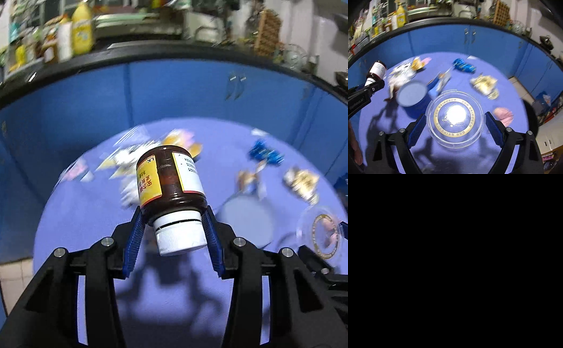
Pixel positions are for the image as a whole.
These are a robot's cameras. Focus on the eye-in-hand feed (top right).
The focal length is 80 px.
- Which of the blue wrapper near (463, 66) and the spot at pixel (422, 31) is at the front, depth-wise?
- The blue wrapper near (463, 66).
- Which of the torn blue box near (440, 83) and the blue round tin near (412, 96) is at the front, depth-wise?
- The blue round tin.
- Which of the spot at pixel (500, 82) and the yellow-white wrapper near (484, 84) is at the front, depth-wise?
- The yellow-white wrapper near (484, 84).
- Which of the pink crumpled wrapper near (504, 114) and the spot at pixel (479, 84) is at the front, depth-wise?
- The pink crumpled wrapper near (504, 114).
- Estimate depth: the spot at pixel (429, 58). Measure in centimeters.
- 35.7 cm.
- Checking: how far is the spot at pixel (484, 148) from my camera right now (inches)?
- 5.1 in.
